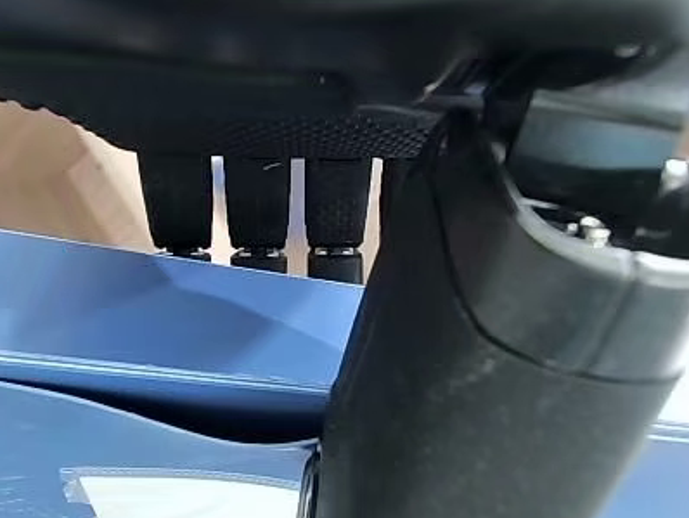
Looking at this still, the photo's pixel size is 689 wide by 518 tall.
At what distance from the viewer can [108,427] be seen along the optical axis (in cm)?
9.7

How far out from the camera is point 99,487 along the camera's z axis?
0.117 metres

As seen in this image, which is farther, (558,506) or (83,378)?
(83,378)

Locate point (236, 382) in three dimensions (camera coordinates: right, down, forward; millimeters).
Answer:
(-20, 22, 95)

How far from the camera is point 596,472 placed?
6.4cm

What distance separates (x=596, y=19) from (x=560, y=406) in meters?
0.039

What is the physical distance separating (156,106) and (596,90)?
50 millimetres

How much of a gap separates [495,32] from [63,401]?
9.6cm

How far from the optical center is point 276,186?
0.401ft

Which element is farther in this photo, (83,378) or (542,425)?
(83,378)

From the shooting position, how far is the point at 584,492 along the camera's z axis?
0.213 feet

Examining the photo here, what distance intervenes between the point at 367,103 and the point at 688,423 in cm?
10.1

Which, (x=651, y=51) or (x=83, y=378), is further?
(x=83, y=378)

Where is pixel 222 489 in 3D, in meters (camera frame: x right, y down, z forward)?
(-0.027, 0.050, 0.113)

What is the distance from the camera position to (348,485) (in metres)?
0.077

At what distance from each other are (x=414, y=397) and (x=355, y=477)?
0.062ft

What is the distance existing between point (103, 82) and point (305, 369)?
61 mm

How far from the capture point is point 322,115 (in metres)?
0.066

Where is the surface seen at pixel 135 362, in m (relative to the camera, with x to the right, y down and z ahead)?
(-0.039, 0.019, 0.096)

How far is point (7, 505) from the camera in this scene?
0.426 feet

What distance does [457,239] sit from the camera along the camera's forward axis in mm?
58
